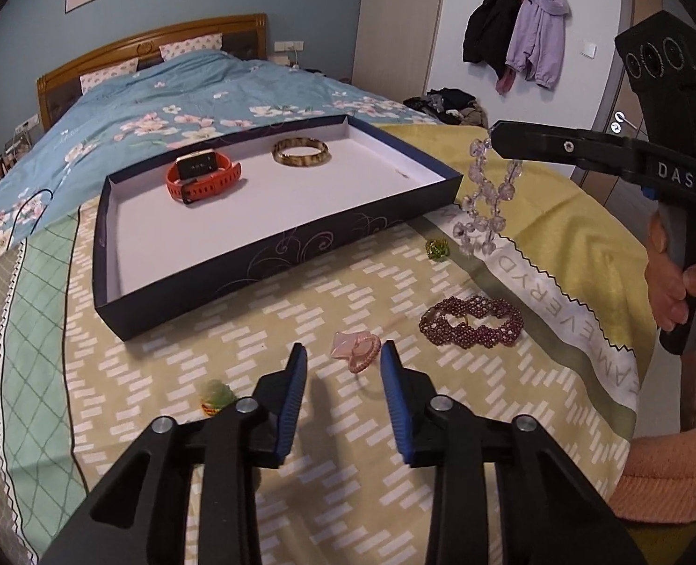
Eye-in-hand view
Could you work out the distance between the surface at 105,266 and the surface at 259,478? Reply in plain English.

The Euclidean distance from the surface at 105,266 to the surface at 259,478 measures 15.9 centimeters.

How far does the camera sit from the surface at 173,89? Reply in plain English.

From the lens, the surface at 173,89 is about 93.6 centimeters away.

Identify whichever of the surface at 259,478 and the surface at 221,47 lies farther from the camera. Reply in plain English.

In this photo, of the surface at 259,478 and the surface at 221,47, the more distant one is the surface at 221,47.

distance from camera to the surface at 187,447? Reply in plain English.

The distance between the lens and the surface at 187,447 is 6.1 centimeters.

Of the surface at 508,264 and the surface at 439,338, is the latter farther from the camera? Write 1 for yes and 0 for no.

0

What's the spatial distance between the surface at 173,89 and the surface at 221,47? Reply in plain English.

The surface at 173,89 and the surface at 221,47 are 79.6 centimeters apart.

